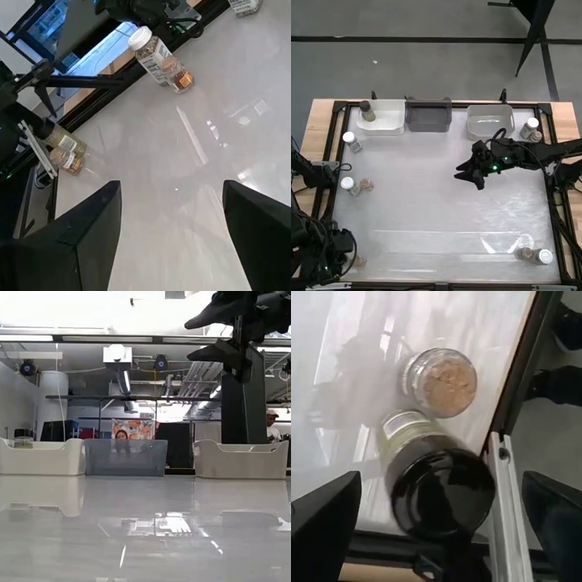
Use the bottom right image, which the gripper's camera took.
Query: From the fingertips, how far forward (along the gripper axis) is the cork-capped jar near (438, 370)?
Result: I'd say 4.6 cm.
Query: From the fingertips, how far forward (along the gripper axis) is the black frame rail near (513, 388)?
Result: I'd say 12.2 cm.
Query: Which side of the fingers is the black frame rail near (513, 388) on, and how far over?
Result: Best guess: 6.7 cm right.
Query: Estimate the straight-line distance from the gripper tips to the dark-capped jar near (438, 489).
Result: 0.7 cm, roughly.
